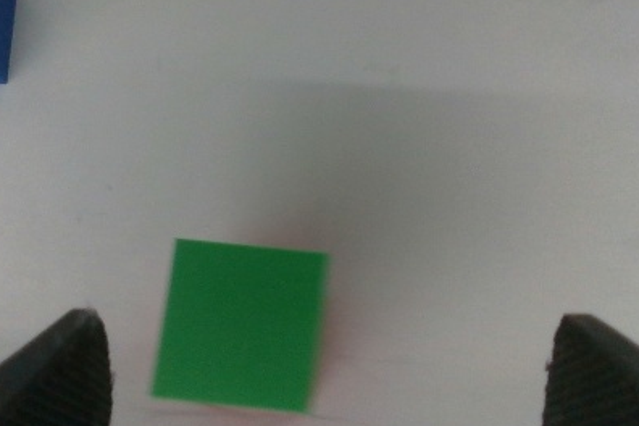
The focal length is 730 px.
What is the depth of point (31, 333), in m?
0.330
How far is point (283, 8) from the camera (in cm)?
36.6
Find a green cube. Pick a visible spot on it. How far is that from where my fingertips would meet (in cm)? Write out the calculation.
Where the fingertips would meet: pixel (328, 362), depth: about 11.9 cm
Green cube: pixel (239, 349), depth: about 22.6 cm
Ahead = object depth - fingertip depth = 22.6 - 11.9 = 10.7 cm
Right of the fingertips: about -2.1 cm
Down from the fingertips: about 2.5 cm
Total distance = sqrt(ahead^2 + right^2 + down^2) = sqrt(10.7^2 + (-2.1)^2 + 2.5^2) = 11.2 cm
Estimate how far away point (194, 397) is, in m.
0.222
